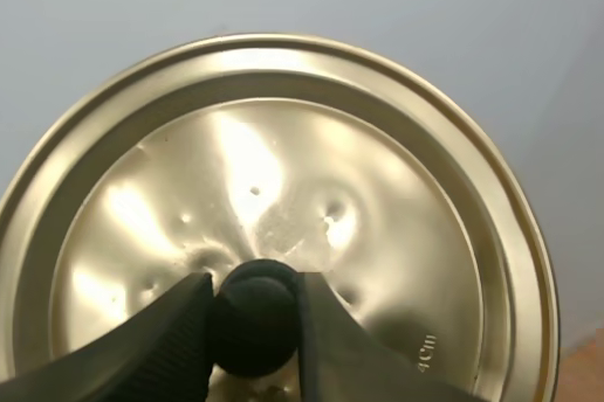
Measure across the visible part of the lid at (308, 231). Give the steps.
True span ≈ 16.5 cm
Endpoints: (4, 197), (547, 259)
Span in the image = √((547 − 4)² + (259 − 197)²) = 547 px
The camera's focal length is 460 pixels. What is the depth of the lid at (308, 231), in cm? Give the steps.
Depth = focal length × true span ÷ span in the image = 460 × 16.5 ÷ 547 = 13.9 cm
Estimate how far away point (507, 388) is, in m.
0.130
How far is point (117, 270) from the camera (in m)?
0.146
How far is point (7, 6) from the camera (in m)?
0.347
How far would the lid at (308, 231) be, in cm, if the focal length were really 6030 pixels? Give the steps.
Depth = focal length × true span ÷ span in the image = 6030 × 16.5 ÷ 547 = 181.9 cm
